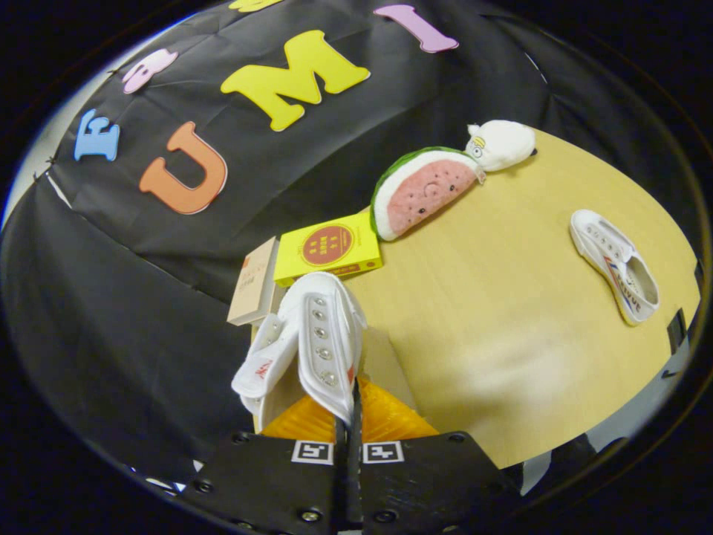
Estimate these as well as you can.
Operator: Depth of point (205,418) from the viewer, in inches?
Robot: Its depth is about 24.9 in.
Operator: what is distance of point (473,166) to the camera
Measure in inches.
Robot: That's 17.5 in.
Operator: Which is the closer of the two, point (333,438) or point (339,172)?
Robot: It looks like point (333,438) is nearer.
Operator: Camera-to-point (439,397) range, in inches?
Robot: Roughly 12.0 in from the viewpoint.
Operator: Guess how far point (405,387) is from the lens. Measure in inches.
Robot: Somewhere near 13.1 in.
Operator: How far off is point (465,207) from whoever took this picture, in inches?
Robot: I'd say 19.3 in.
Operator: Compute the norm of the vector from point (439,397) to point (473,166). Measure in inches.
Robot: They're about 20.8 in apart.
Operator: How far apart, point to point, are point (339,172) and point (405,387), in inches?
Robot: 25.7 in or so.
